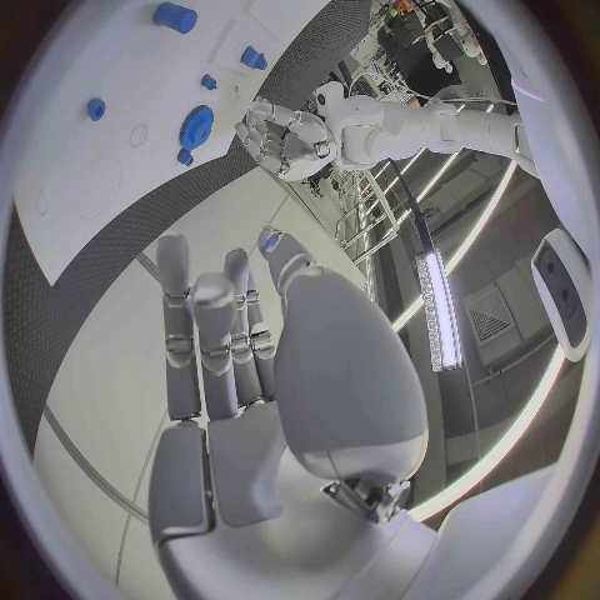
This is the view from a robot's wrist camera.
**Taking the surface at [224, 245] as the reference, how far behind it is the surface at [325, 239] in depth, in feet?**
1.3 feet

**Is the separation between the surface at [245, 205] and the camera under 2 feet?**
No

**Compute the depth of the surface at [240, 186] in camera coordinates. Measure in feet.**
4.0 feet

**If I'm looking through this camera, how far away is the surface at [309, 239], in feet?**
5.2 feet

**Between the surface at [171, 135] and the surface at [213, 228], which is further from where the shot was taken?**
The surface at [213, 228]

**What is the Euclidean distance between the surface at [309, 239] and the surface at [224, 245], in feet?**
2.6 feet

